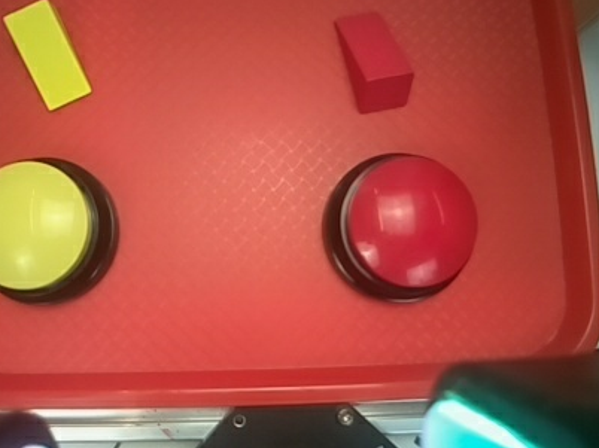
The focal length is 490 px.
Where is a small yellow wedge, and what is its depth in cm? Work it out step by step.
Position in the image: (48, 54)
Opposite edges: (24, 7), (71, 102)
Span in pixels = √((71 - 24)² + (102 - 7)²) = 106 px
Actual span ≈ 6.2 cm
Depth = focal length × actual span / span in pixels = 490 × 6.2 / 106 = 28.7 cm
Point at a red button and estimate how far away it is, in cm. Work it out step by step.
Position in the image: (409, 222)
Opposite edges: (359, 173), (455, 275)
Span in pixels = √((455 - 359)² + (275 - 173)²) = 140 px
Actual span ≈ 7.9 cm
Depth = focal length × actual span / span in pixels = 490 × 7.9 / 140 = 27.6 cm
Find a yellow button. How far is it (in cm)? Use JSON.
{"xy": [30, 226], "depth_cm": 26.4}
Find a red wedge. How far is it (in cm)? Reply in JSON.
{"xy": [376, 63], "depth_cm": 28.8}
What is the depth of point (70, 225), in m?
0.266
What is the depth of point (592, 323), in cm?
28.8
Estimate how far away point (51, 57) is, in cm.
29.2
